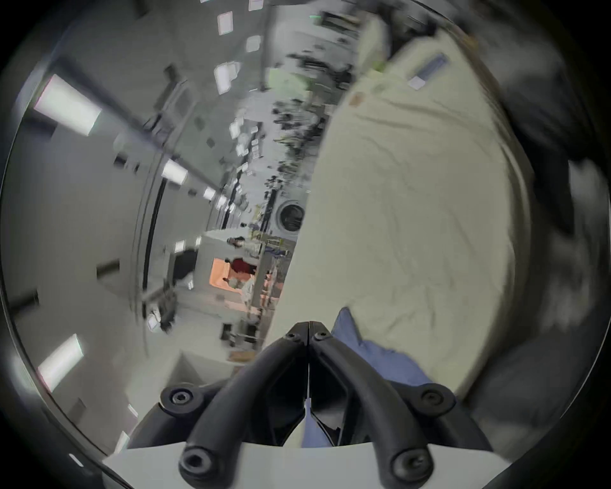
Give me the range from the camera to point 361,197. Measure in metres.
In camera coordinates, point 361,197 has a depth of 0.531 m.
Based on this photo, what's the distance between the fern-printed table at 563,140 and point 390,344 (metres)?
I don't see the fern-printed table anywhere in the frame.
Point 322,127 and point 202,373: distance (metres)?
Taking depth into account, point 322,127 and point 202,373 are 8.313 m apart.
